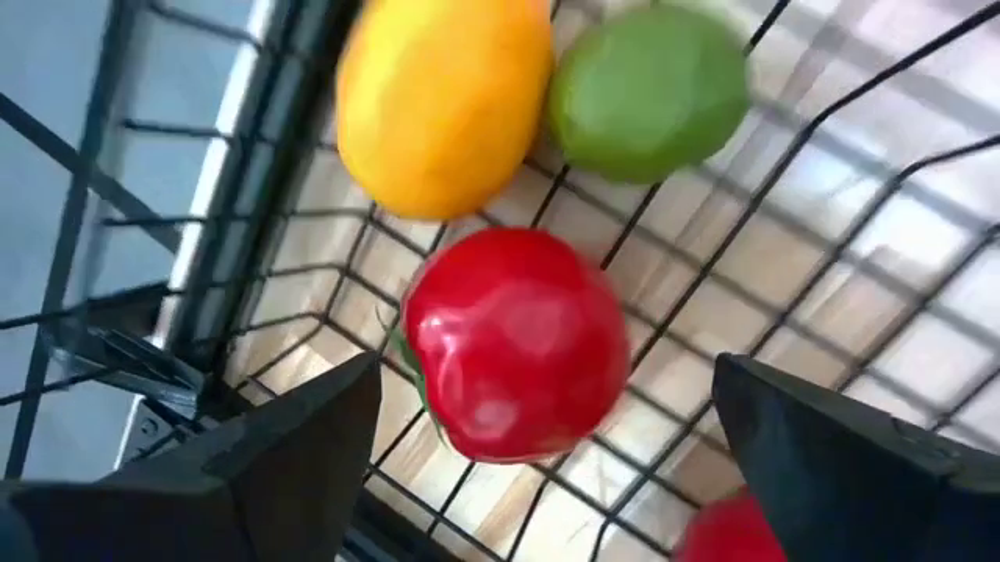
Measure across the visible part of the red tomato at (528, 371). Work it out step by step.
Real span: about 6.3 cm
Opposite edges: (480, 230), (557, 454)
Span in pixels = sqrt((557 - 480)^2 + (454 - 230)^2) = 237 px
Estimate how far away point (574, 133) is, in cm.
12.8
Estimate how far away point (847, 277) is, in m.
0.155
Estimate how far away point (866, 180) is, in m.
0.147
